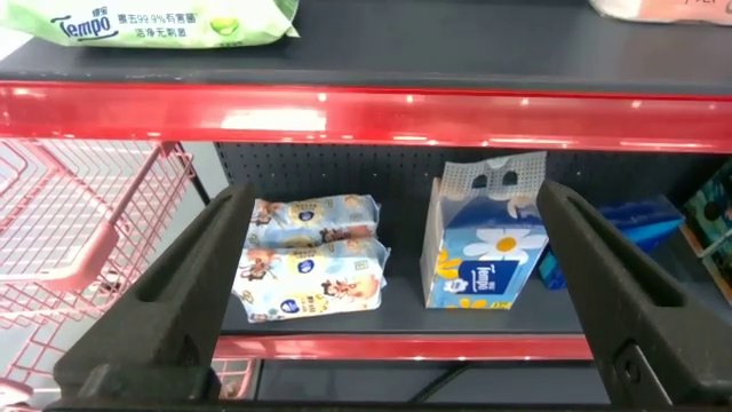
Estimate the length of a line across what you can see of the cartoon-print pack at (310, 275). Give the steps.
Physical span ≈ 10.4 cm
Edge pixels: (308, 247), (314, 314)
Span in the image = √((314 - 308)² + (314 - 247)²) = 67 px
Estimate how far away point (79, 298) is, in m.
0.460
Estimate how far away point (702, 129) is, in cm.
26.8
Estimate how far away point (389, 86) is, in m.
0.266
